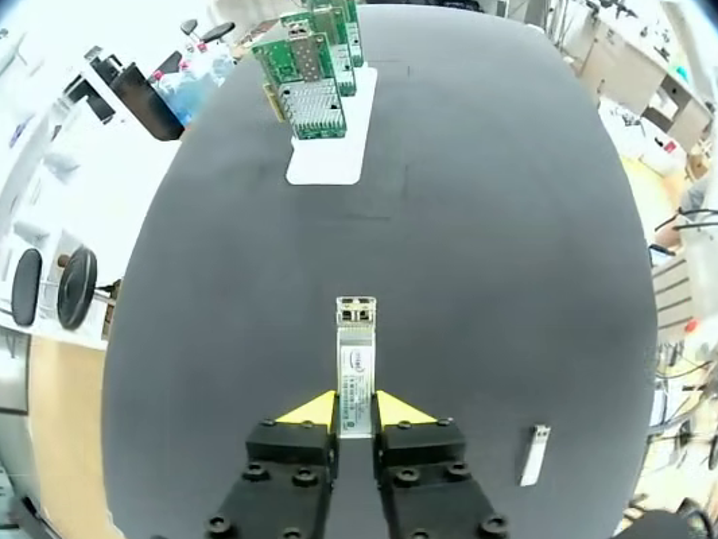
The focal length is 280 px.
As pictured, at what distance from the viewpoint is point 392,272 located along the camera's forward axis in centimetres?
24.5

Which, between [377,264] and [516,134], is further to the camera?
[516,134]

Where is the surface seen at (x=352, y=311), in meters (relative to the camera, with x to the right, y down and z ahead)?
(-0.002, 0.016, 0.104)

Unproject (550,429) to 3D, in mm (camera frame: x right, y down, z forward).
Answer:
(170, 137, 177)

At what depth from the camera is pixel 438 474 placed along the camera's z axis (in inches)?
2.42

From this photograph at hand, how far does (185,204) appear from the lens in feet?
1.01

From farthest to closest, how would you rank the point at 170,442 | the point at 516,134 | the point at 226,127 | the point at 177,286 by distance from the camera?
the point at 226,127 → the point at 516,134 → the point at 177,286 → the point at 170,442

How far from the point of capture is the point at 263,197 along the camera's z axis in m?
0.29

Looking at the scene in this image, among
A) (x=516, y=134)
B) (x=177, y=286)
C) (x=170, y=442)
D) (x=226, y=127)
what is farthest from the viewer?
(x=226, y=127)

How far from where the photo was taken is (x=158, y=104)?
1.28 metres

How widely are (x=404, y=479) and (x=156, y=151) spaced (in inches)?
47.99

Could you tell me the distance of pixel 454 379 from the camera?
207 mm

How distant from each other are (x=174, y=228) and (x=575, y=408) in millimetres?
479

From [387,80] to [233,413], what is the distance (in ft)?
1.48

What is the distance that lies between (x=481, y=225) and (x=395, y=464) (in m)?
0.23

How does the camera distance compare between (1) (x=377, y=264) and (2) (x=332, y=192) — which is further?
(2) (x=332, y=192)

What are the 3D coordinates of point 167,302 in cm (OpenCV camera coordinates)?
(-21.2, 3.3, 26.1)

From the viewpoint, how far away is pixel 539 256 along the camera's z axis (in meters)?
0.23

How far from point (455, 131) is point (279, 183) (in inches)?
8.46

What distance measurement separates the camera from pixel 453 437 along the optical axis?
0.07 metres

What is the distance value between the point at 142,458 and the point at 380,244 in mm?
362

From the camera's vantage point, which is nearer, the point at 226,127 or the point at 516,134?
the point at 516,134

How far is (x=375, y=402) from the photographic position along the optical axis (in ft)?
0.33
